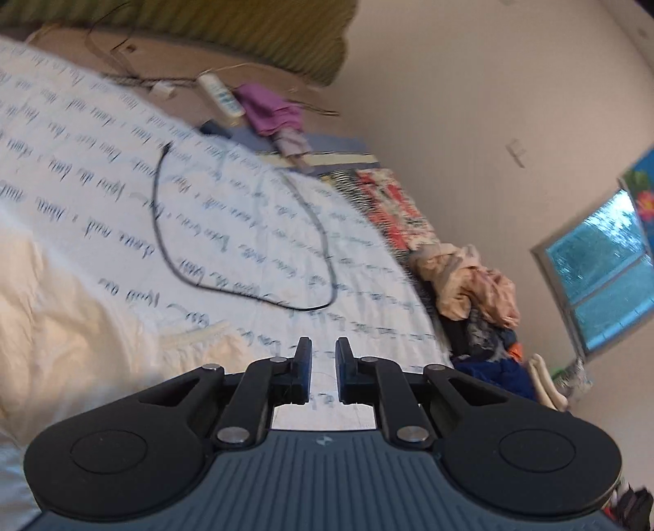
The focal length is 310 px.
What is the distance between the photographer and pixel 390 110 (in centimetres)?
174.7

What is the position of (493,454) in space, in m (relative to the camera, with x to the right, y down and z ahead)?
(0.036, 0.038, 0.048)

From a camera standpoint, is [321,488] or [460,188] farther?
[460,188]

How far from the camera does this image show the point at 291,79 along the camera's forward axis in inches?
51.31

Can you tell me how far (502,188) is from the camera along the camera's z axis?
5.339ft

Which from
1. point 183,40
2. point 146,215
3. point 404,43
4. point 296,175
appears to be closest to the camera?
point 146,215

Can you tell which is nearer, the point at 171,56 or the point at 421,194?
the point at 171,56

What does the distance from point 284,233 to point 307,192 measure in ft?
0.565

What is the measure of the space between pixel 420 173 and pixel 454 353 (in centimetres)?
133.9

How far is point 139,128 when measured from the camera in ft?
1.243

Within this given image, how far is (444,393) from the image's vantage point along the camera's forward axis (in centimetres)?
7.6

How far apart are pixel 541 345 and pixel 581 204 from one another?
1066 mm

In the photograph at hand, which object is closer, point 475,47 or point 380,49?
point 475,47

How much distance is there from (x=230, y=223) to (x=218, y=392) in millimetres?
383

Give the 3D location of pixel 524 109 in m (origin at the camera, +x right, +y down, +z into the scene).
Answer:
(1.245, -0.994, 1.380)

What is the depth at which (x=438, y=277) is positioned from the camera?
87.1cm

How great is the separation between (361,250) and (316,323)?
22.9 centimetres

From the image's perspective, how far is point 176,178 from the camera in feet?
1.304

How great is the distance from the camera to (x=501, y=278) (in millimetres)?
958

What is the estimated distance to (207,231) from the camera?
15.57 inches

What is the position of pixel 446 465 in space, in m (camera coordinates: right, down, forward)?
(0.025, 0.039, 0.048)

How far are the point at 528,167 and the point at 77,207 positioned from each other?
6.815 feet

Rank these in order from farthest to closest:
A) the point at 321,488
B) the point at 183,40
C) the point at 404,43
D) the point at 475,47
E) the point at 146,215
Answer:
the point at 404,43
the point at 475,47
the point at 183,40
the point at 146,215
the point at 321,488
